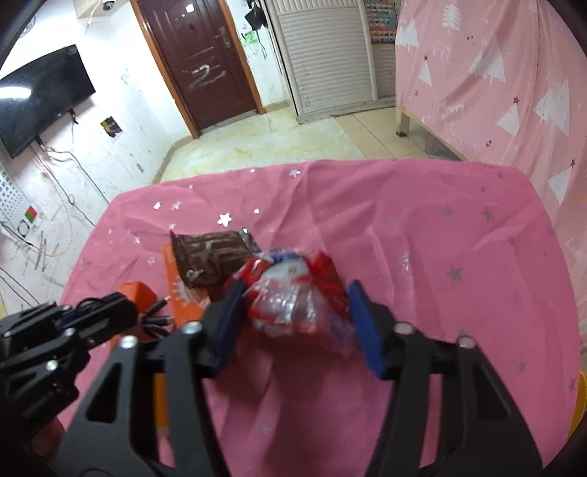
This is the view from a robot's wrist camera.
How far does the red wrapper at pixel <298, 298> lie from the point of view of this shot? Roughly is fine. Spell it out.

ten centimetres

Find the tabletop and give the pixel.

<422, 226>

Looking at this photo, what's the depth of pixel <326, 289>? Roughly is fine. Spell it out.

ten centimetres

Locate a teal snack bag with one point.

not found

